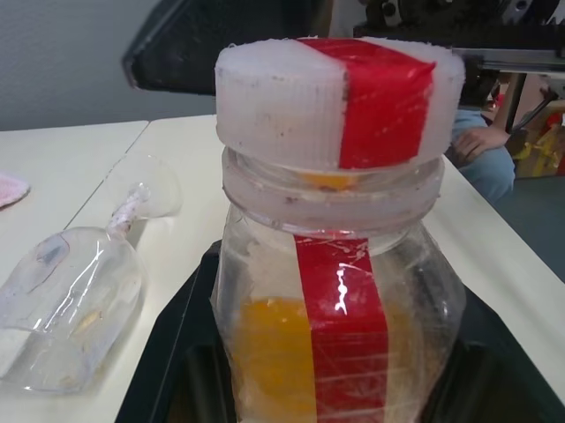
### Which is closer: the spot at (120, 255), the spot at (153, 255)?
the spot at (120, 255)

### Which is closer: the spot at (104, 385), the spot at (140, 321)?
the spot at (104, 385)

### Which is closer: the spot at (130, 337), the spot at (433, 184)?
the spot at (433, 184)

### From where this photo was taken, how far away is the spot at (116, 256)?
243 millimetres

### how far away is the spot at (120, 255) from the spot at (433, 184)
235 millimetres

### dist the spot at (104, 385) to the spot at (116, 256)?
85 millimetres

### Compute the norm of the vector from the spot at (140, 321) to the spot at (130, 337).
12 millimetres

